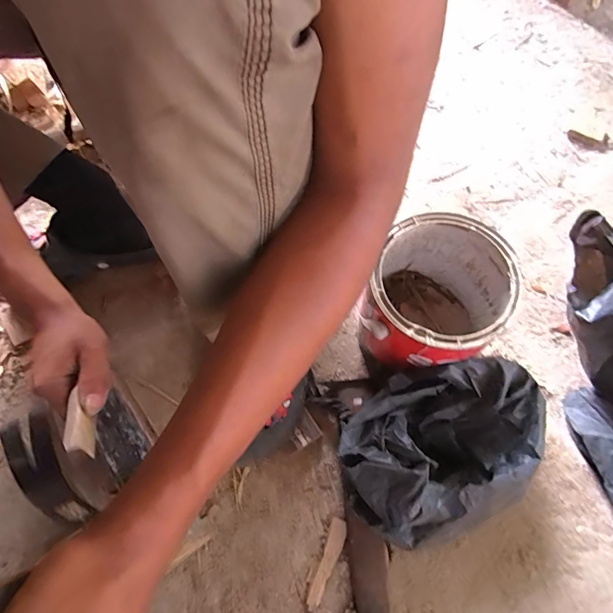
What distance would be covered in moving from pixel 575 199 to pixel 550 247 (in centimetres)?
10.5

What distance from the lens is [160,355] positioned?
542mm

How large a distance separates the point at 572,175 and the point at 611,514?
20.10 inches

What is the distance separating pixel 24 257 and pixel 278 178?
325 millimetres

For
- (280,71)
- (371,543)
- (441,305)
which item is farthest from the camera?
(441,305)

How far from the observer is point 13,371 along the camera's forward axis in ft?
1.791

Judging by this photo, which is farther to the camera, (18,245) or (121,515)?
(18,245)

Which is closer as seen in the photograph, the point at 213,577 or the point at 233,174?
the point at 233,174

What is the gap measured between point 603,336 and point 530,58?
0.630 metres

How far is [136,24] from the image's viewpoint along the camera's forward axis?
0.114 meters

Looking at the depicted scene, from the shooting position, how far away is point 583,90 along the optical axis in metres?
0.725

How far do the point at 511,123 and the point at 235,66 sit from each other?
72.9 centimetres

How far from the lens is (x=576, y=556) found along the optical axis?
427 millimetres

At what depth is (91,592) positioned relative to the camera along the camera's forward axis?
17.3 cm

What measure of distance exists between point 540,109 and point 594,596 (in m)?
0.738

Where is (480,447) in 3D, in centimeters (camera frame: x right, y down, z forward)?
(18.3, 14.8, 41.5)

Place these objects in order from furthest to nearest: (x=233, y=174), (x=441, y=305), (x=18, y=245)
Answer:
(x=441, y=305) → (x=18, y=245) → (x=233, y=174)

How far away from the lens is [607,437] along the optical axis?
44.5 centimetres

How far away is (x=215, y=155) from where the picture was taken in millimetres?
169

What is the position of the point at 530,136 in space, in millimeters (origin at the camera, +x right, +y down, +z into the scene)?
(390, -295, 686)

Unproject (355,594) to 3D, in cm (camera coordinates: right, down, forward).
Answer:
(5.3, 31.1, 42.5)

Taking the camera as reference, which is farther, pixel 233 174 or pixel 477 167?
pixel 477 167

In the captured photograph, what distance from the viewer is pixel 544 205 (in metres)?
0.637
